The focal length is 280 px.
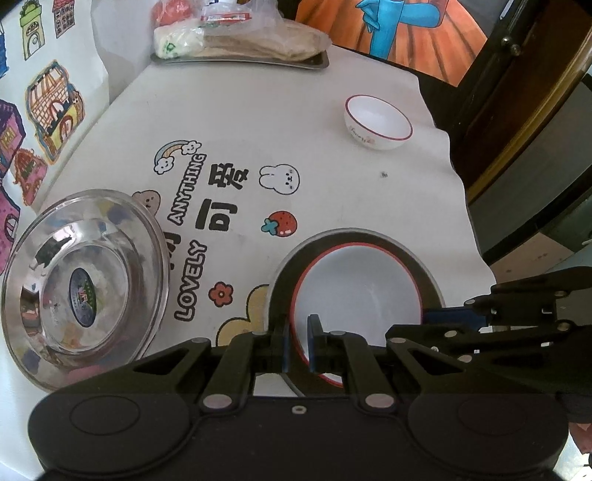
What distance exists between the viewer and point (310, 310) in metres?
0.163

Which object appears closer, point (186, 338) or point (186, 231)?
point (186, 338)

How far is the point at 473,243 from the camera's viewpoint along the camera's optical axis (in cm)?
28.1

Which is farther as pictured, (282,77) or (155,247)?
(282,77)

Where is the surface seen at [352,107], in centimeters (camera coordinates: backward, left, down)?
(-30.3, -6.6, -18.2)

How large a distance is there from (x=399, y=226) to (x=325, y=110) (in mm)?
190

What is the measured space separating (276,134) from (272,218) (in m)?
0.119

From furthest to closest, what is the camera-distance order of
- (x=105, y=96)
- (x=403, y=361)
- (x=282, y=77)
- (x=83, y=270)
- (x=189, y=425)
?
(x=282, y=77) → (x=105, y=96) → (x=83, y=270) → (x=403, y=361) → (x=189, y=425)

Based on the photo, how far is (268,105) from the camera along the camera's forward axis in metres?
0.320

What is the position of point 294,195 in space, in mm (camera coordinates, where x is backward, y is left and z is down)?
(-258, 4, -57)

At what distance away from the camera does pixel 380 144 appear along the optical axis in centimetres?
29.4

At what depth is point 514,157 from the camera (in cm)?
67.7

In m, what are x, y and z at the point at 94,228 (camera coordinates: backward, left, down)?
(-0.183, 0.168, -0.023)

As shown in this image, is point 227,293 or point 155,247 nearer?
point 155,247

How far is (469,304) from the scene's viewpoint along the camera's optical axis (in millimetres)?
152

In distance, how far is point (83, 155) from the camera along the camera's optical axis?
9.16 inches

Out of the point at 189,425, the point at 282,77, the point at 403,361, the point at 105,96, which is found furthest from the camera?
the point at 282,77

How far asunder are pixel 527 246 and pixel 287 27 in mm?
847

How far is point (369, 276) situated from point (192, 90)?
0.337 metres

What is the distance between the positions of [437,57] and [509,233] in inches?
24.54

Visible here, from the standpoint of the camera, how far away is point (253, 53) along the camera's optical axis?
355 mm

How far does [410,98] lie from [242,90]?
300 mm

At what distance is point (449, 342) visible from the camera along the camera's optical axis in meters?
0.121
